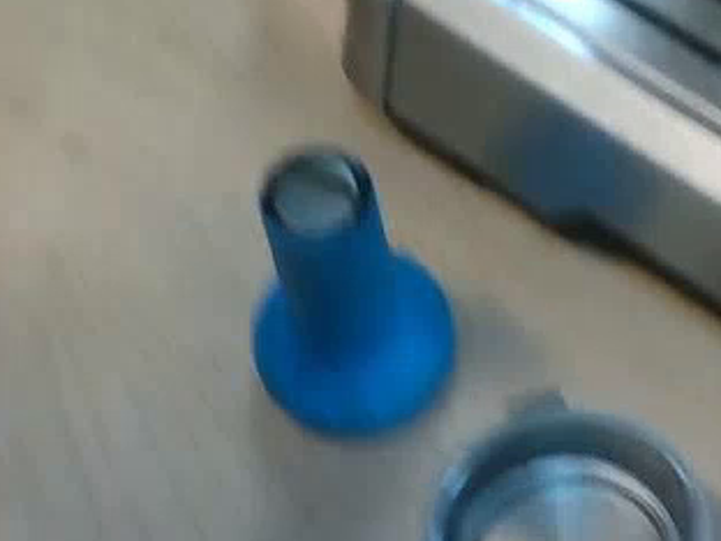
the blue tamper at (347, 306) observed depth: 316 millimeters
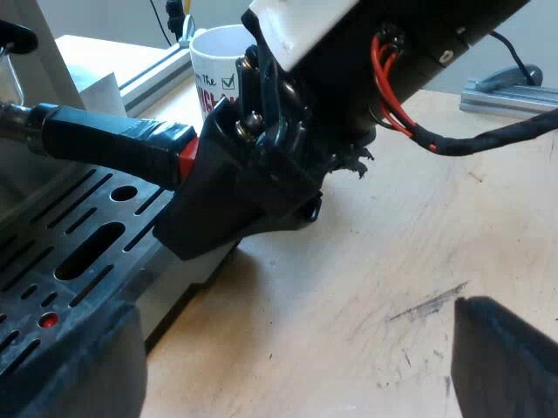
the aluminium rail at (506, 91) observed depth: 549 millimeters
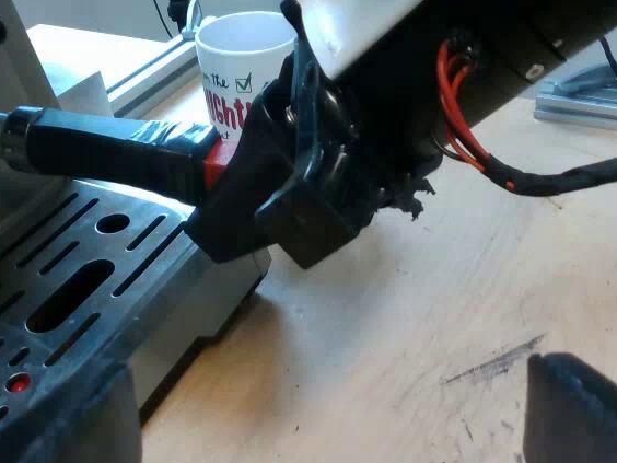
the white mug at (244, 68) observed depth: 477 millimeters
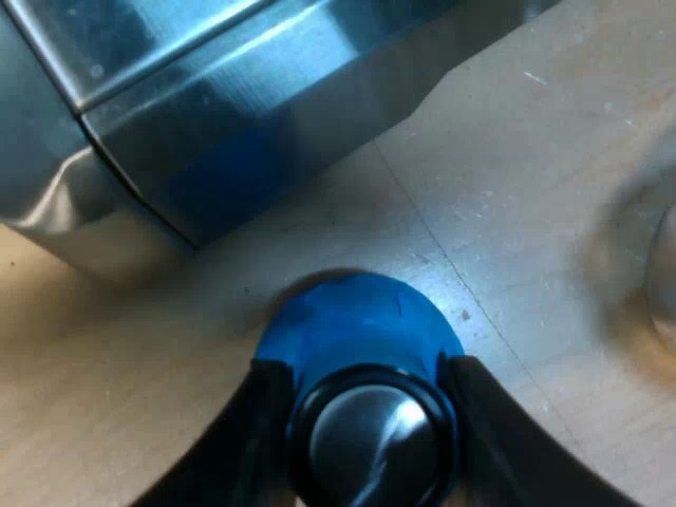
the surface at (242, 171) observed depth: 118 millimeters
